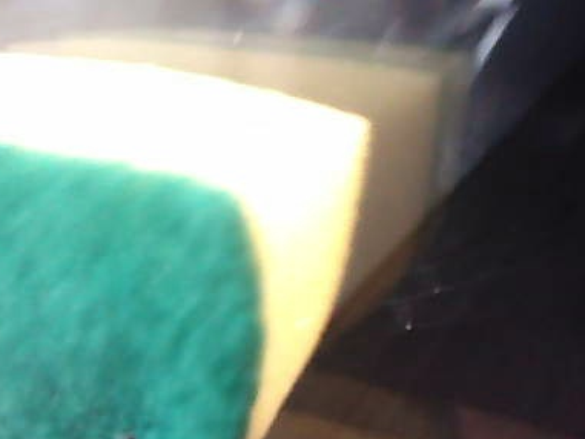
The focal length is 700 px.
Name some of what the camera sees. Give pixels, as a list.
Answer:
- sponge (112, 263)

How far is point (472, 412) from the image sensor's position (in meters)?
0.731

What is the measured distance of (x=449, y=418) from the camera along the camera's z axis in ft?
2.358

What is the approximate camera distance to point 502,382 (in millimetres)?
771

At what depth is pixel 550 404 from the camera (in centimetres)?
75.0

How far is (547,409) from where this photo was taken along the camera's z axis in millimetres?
746

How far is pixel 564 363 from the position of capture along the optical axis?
0.810 metres

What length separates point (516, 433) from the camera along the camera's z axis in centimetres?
71.2

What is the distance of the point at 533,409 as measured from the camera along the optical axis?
0.744m
